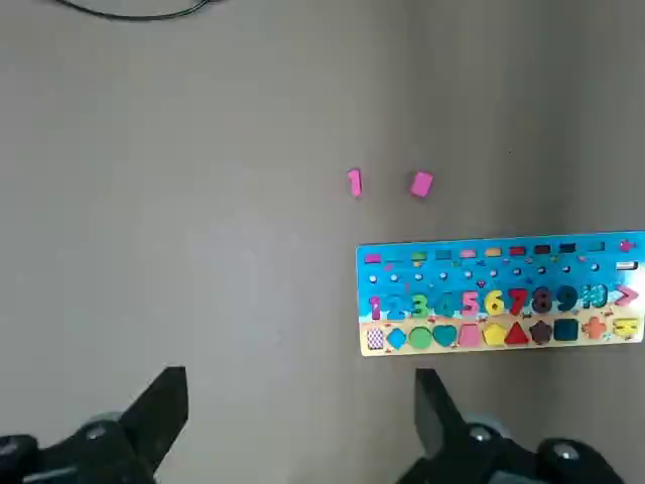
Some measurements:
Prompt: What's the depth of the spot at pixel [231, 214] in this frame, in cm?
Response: 60.9

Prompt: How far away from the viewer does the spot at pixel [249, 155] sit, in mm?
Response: 596

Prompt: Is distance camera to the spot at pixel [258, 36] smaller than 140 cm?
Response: yep

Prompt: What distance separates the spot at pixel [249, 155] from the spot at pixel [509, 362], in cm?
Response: 52.9

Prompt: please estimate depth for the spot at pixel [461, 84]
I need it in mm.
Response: 575

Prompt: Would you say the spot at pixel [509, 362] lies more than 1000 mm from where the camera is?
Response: nope

